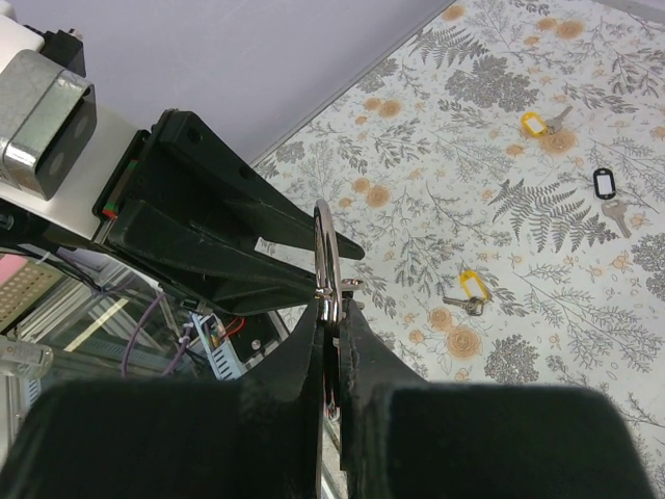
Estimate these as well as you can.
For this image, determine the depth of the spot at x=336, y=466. 118 millimeters.
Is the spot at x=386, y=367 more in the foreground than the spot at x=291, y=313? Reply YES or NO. YES.
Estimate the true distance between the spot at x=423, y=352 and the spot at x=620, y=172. 341 millimeters.
